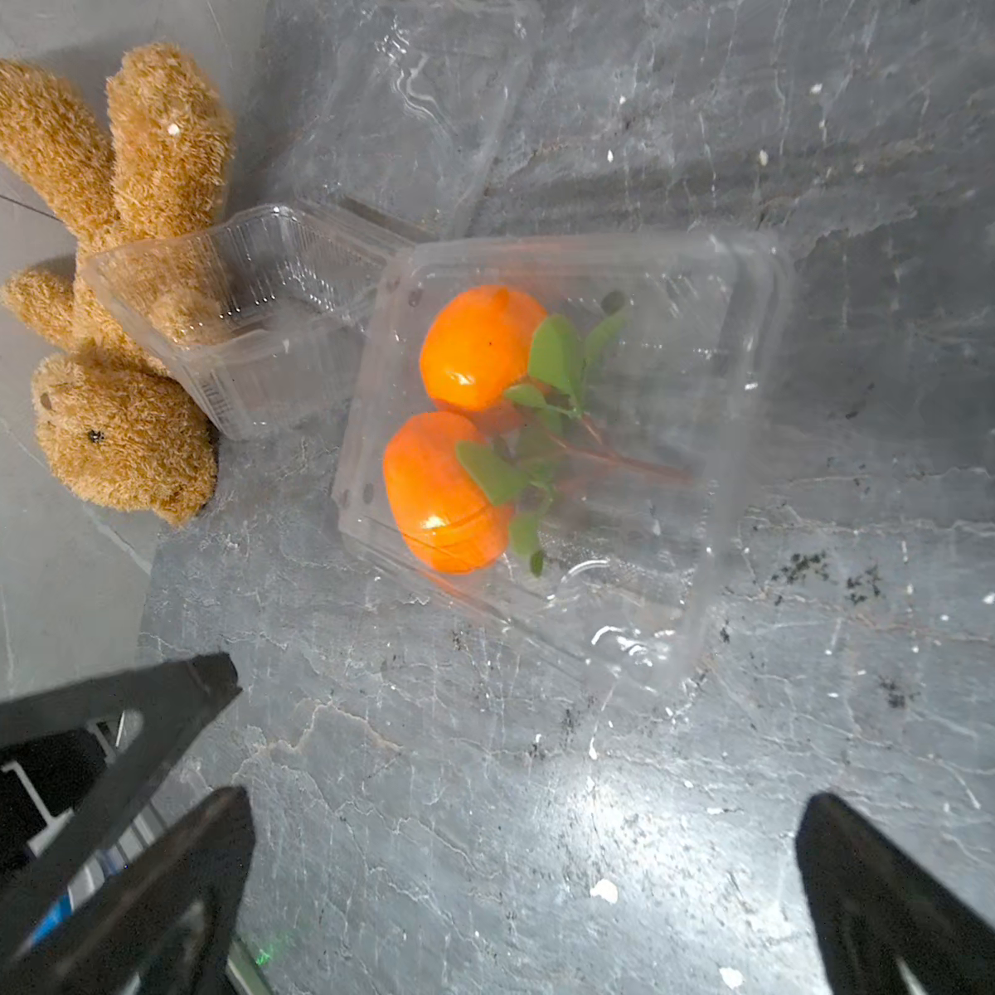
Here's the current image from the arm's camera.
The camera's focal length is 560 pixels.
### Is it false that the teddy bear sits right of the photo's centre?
Yes.

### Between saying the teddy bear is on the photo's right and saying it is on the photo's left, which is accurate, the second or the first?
The second.

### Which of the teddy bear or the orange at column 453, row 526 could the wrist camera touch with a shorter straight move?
The orange.

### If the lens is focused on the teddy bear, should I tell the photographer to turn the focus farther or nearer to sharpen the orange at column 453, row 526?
Nearer.

